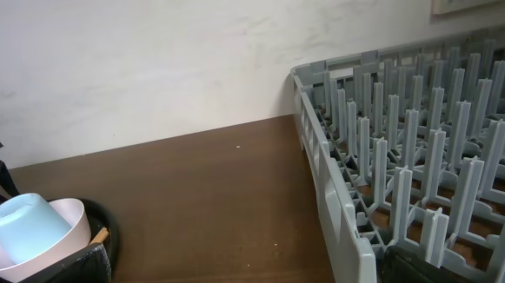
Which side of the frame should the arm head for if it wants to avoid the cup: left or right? right
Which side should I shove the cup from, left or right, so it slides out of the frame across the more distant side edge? left
